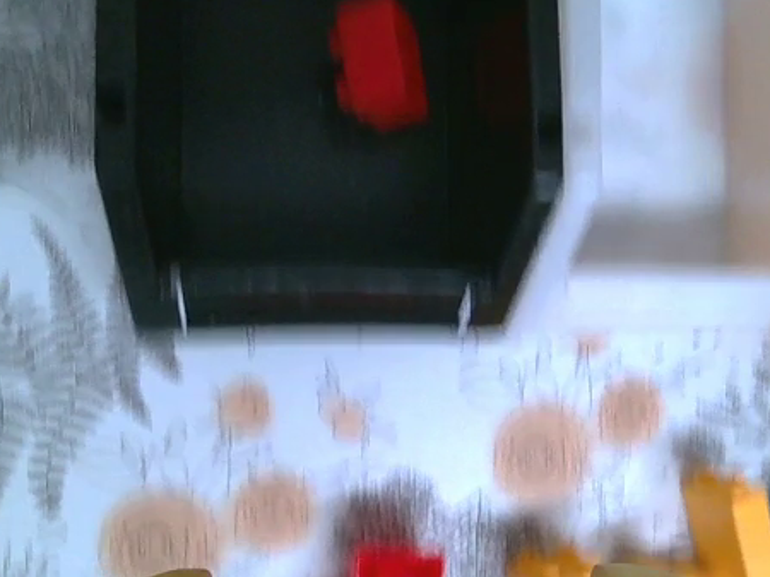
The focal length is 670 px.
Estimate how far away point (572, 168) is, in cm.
18.2
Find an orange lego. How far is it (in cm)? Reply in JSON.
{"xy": [729, 512], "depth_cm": 24.8}
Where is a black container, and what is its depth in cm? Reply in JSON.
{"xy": [288, 213], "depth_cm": 24.2}
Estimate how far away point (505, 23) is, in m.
0.196
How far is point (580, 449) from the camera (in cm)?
26.8
